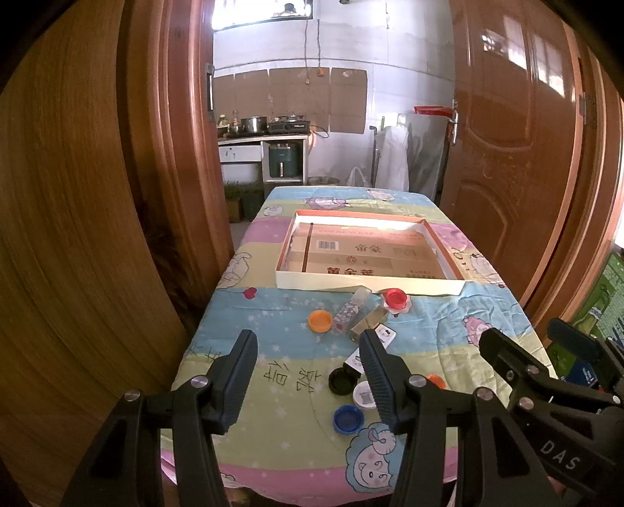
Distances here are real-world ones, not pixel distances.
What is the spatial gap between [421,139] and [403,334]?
189.0cm

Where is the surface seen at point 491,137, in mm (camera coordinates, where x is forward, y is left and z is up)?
(617, -710, 527)

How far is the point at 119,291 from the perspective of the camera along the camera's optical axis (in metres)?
0.17

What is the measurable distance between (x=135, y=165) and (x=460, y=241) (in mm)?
640

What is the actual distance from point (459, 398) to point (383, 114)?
2.39 metres

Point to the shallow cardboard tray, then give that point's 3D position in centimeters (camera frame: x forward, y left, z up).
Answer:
(371, 286), at (34.2, -9.0, -2.1)

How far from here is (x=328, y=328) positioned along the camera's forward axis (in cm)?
29.2

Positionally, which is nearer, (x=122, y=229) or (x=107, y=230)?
(x=107, y=230)

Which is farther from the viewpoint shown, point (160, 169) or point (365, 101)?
point (365, 101)

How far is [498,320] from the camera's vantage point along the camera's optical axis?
0.29 m

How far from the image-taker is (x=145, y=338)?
20.7 cm

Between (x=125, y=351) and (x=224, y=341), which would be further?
(x=224, y=341)

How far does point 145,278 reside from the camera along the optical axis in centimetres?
21.1

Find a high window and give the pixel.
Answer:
(261, 12)

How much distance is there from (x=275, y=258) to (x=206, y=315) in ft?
0.53

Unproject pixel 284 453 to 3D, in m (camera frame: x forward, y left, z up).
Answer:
(0.173, 0.023, -0.167)

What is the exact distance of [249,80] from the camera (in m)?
1.64

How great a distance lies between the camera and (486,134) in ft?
2.11

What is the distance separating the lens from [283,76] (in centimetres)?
162.7
